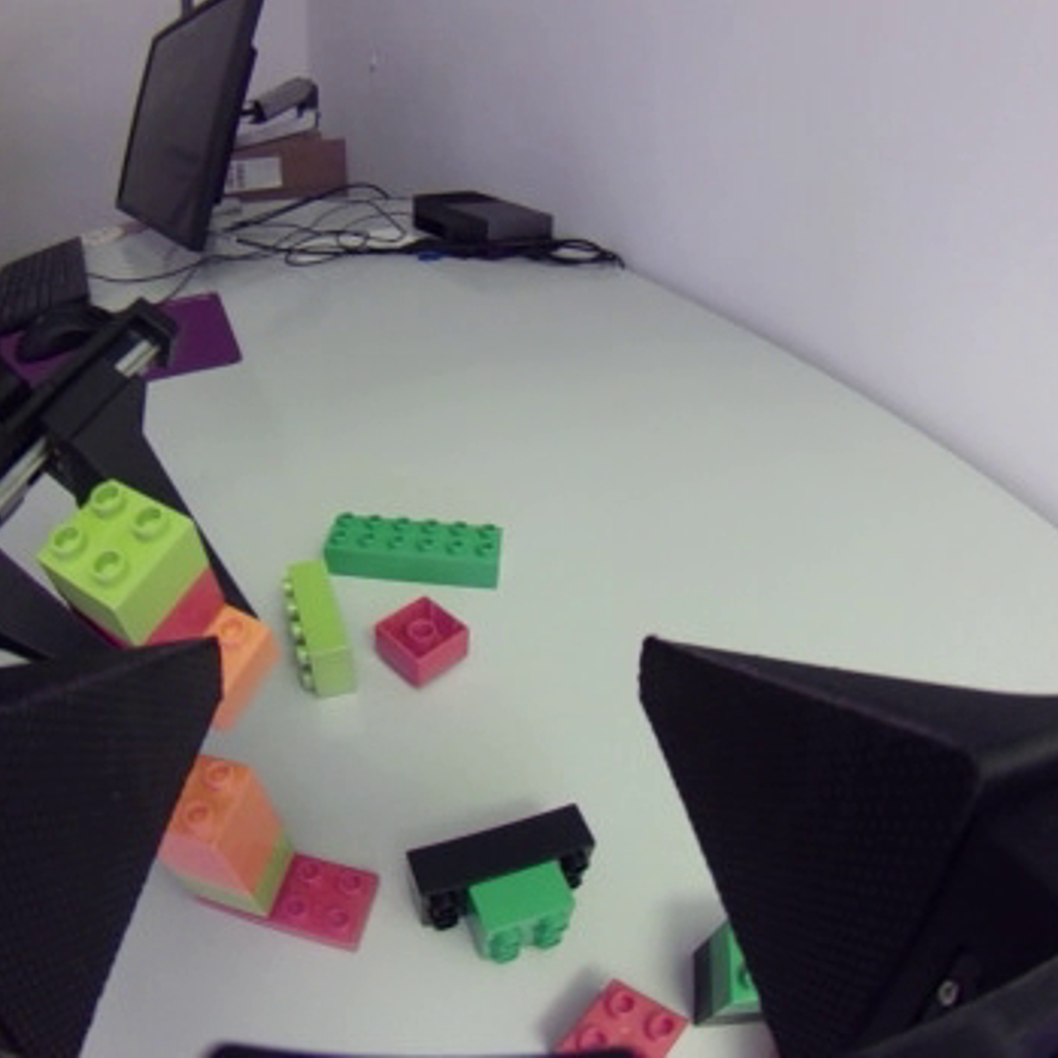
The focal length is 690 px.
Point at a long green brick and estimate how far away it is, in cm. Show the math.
Location: (389, 547)
Endpoints: (325, 541), (497, 558)
Size in the image = √((497 − 325)² + (558 − 541)²) = 173 px
Actual size ≈ 9.3 cm
Distance = focal length × actual size / size in the image = 690 × 9.3 / 173 = 37.1 cm
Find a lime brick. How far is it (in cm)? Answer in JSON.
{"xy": [119, 556], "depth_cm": 15.1}
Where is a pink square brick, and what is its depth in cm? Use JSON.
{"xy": [416, 635], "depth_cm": 32.0}
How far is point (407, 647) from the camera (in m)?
0.314
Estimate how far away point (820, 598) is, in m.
0.352
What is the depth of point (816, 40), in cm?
50.0
